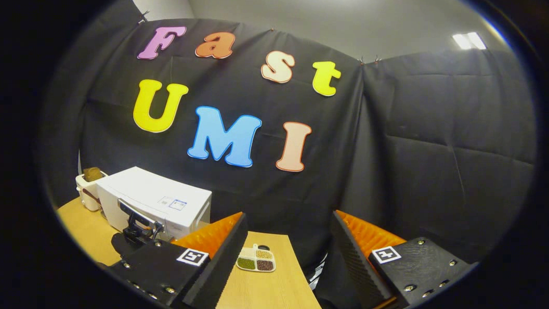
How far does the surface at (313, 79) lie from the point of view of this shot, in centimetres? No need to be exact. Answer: 88
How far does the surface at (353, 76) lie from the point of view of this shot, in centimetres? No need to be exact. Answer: 94
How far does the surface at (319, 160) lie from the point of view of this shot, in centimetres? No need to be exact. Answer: 93
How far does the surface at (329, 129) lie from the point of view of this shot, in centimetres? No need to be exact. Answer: 92
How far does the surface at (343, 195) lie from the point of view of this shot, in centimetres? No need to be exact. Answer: 82
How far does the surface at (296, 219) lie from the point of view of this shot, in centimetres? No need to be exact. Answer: 92
